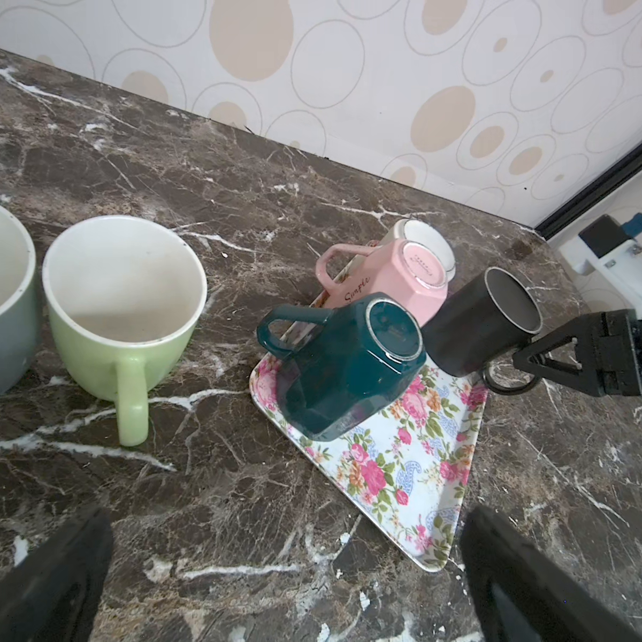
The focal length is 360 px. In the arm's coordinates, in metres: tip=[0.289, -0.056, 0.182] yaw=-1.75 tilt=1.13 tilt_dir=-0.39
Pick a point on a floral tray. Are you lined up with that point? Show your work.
Floral tray: pixel (399, 464)
Where the gripper would land if lowered vertically: (171, 570)
Gap right in the picture: about 0.192 m
Gap up in the picture: about 0.078 m
Picture right, in the arm's axes = (cos(yaw), sin(yaw)) = (cos(-1.75), sin(-1.75)) = (-0.178, -0.984)
Picture up, in the arm's axes = (-sin(yaw), cos(yaw)) = (0.984, -0.178)
Move = gap right * picture right + gap up * picture up = 0.192 * (-0.178, -0.984) + 0.078 * (0.984, -0.178) = (0.043, -0.203) m
Target = tip + move = (0.289, -0.056) + (0.043, -0.203) = (0.332, -0.259) m
Length of the move = sqrt(0.043^2 + (-0.203)^2) = 0.208 m
Lined up (within 0.02 m)? 0.208 >= 0.02, so no
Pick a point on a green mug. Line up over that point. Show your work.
Green mug: pixel (121, 273)
Where the gripper would land if lowered vertically: (171, 570)
Gap right in the picture: about -0.069 m
Gap up in the picture: about 0.148 m
Picture right, in the arm's axes = (cos(yaw), sin(yaw)) = (cos(-1.75), sin(-1.75)) = (-0.178, -0.984)
Picture up, in the arm's axes = (-sin(yaw), cos(yaw)) = (0.984, -0.178)
Move = gap right * picture right + gap up * picture up = -0.069 * (-0.178, -0.984) + 0.148 * (0.984, -0.178) = (0.158, 0.042) m
Target = tip + move = (0.289, -0.056) + (0.158, 0.042) = (0.447, -0.014) m
Length of the move = sqrt(0.158^2 + 0.042^2) = 0.163 m
Lined up already (within 0.02 m)? 0.163 >= 0.02, so no
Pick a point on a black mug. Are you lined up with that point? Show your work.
Black mug: pixel (485, 322)
Where the gripper would land if lowered vertically: (171, 570)
Gap right in the picture: about 0.266 m
Gap up in the picture: about 0.197 m
Picture right, in the arm's axes = (cos(yaw), sin(yaw)) = (cos(-1.75), sin(-1.75)) = (-0.178, -0.984)
Picture up, in the arm's axes = (-sin(yaw), cos(yaw)) = (0.984, -0.178)
Move = gap right * picture right + gap up * picture up = 0.266 * (-0.178, -0.984) + 0.197 * (0.984, -0.178) = (0.146, -0.297) m
Target = tip + move = (0.289, -0.056) + (0.146, -0.297) = (0.435, -0.353) m
Length of the move = sqrt(0.146^2 + (-0.297)^2) = 0.331 m
Lined up (within 0.02 m)? 0.331 >= 0.02, so no
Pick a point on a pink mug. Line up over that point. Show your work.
Pink mug: pixel (399, 270)
Where the gripper would land if lowered vertically: (171, 570)
Gap right in the picture: about 0.129 m
Gap up in the picture: about 0.184 m
Picture right, in the arm's axes = (cos(yaw), sin(yaw)) = (cos(-1.75), sin(-1.75)) = (-0.178, -0.984)
Picture up, in the arm's axes = (-sin(yaw), cos(yaw)) = (0.984, -0.178)
Move = gap right * picture right + gap up * picture up = 0.129 * (-0.178, -0.984) + 0.184 * (0.984, -0.178) = (0.158, -0.160) m
Target = tip + move = (0.289, -0.056) + (0.158, -0.160) = (0.447, -0.216) m
Length of the move = sqrt(0.158^2 + (-0.160)^2) = 0.225 m
Lined up already (within 0.02 m)? 0.225 >= 0.02, so no
